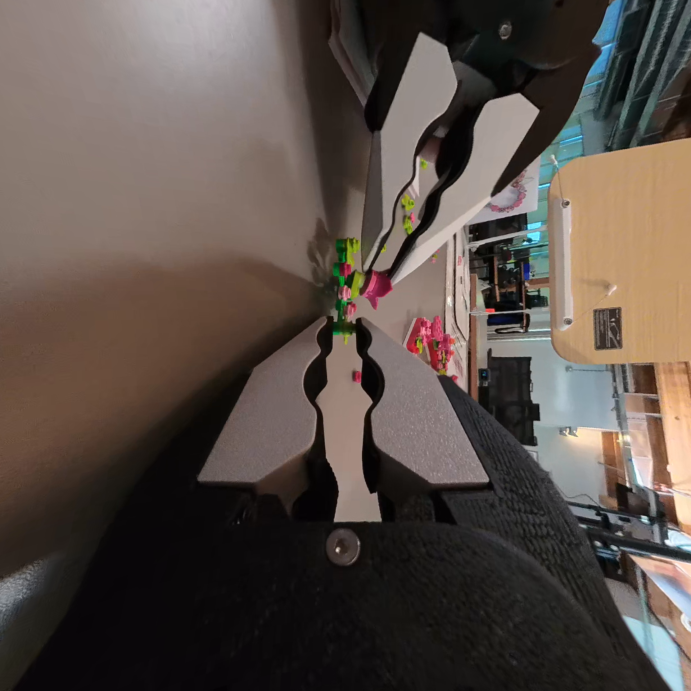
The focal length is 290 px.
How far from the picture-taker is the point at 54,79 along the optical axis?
0.065 metres

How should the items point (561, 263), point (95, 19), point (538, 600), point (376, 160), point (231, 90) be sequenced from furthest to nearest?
point (561, 263), point (376, 160), point (231, 90), point (95, 19), point (538, 600)

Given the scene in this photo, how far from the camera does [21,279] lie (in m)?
0.060

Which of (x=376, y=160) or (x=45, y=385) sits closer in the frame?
(x=45, y=385)

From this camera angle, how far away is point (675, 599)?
345.0 cm

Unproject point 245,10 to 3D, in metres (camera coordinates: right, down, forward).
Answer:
(-0.039, -0.131, 0.113)

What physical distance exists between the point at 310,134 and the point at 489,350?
277.0cm

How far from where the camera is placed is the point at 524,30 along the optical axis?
122 millimetres

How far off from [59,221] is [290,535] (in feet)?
0.273

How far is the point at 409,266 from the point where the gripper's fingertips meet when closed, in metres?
0.044

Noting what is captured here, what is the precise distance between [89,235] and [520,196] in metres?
0.724

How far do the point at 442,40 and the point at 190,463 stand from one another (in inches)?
7.39

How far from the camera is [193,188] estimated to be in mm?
93

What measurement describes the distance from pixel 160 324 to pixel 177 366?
13 millimetres

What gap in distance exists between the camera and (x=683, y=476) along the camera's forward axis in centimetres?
451.8

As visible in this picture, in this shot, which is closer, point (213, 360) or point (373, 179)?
point (213, 360)

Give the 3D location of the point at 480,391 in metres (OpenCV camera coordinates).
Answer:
(0.762, 0.259, 1.639)

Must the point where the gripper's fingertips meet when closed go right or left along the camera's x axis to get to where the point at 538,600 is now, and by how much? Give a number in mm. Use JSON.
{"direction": "right", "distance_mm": 30}

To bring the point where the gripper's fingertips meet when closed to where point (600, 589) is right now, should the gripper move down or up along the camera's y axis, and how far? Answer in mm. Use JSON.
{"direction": "down", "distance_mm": 54}

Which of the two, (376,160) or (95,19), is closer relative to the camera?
(95,19)

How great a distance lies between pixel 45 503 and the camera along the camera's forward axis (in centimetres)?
6.2

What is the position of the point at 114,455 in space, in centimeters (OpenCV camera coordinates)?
(-5.8, 2.7, 7.2)

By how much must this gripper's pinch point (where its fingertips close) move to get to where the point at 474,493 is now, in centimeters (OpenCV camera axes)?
(2.8, 4.5, -9.1)

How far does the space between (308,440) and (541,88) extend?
7.11 inches

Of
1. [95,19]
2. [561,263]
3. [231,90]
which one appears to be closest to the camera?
[95,19]

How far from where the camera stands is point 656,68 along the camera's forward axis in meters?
4.123

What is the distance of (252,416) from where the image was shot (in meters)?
0.081
